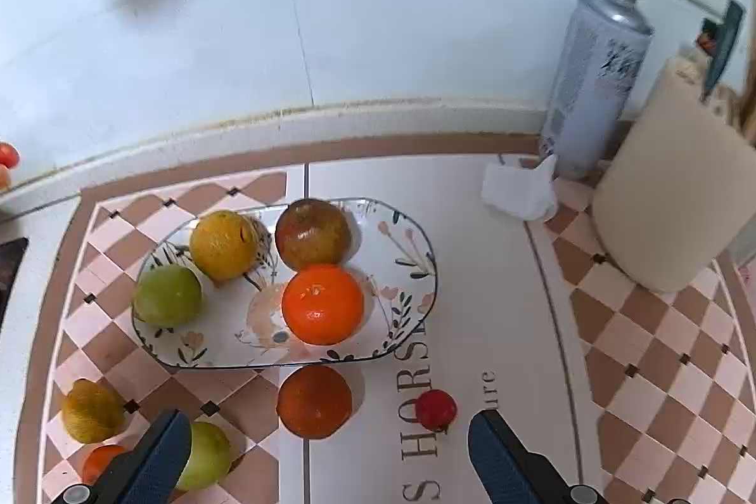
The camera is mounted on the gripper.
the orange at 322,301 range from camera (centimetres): 28.9
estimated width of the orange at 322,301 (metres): 0.062
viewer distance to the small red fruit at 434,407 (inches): 10.9
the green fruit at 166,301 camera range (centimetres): 31.4
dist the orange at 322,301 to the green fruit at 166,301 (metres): 0.135
